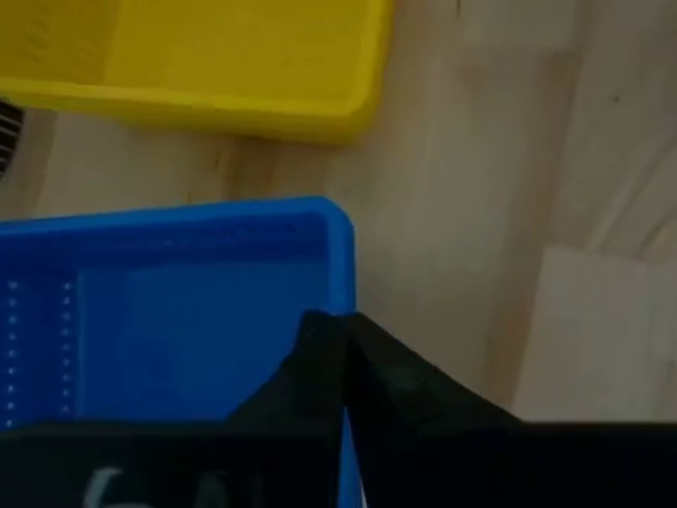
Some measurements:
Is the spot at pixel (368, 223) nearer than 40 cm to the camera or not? yes
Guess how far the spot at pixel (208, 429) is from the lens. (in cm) Depth: 3.5 cm.
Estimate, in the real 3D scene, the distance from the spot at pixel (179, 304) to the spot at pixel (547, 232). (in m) Close to 0.166 m.
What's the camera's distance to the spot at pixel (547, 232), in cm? It's roughly 19.9 cm from the lens.
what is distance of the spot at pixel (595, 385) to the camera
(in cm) I'd say 19.0 cm.
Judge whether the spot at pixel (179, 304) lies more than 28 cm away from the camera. no
